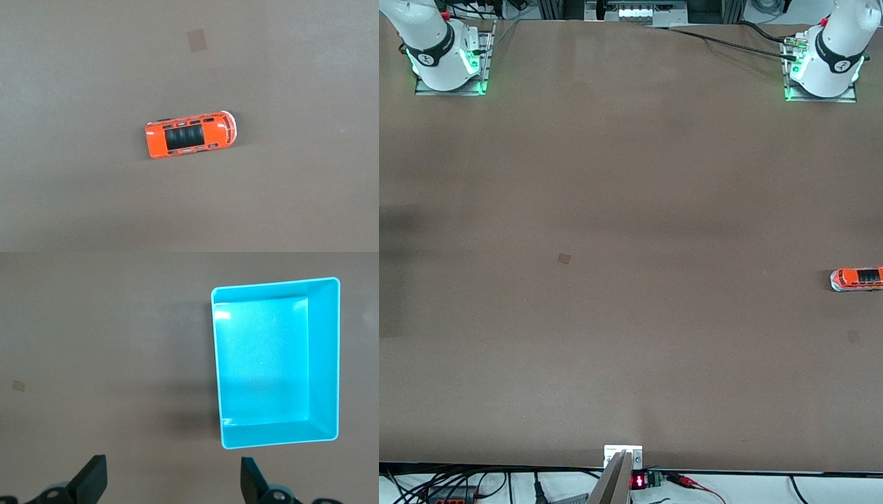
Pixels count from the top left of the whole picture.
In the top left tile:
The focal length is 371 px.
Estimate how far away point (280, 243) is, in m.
0.561
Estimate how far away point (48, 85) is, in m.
0.531
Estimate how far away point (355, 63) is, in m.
0.523
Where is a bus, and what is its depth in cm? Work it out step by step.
Pixel: (190, 135)
Opposite edges: (146, 140), (236, 128)
Span in pixels = sqrt((236 - 146)^2 + (140 - 128)^2) = 91 px
Physical span: about 12.2 cm
Depth = focal length * physical span / span in pixels = 371 * 12.2 / 91 = 49.7 cm
